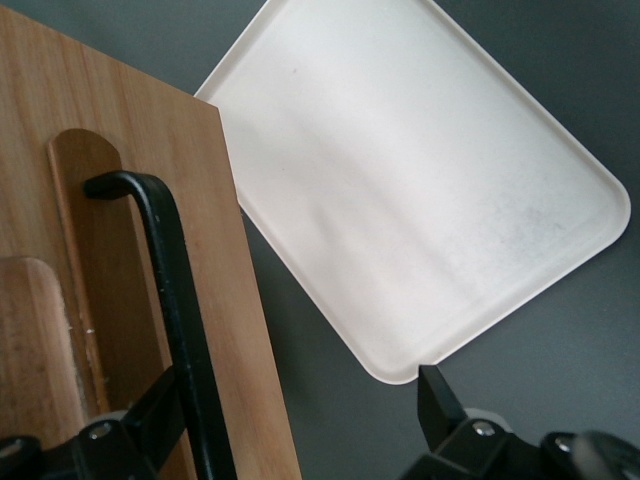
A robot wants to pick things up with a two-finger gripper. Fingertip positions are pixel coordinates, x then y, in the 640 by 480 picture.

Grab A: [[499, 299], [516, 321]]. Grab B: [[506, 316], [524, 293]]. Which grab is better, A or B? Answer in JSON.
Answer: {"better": "A", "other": "too_narrow"}

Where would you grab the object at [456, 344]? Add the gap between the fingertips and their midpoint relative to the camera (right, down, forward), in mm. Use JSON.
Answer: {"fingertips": [[505, 293], [525, 316]], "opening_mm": 25, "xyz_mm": [166, 57, 335]}

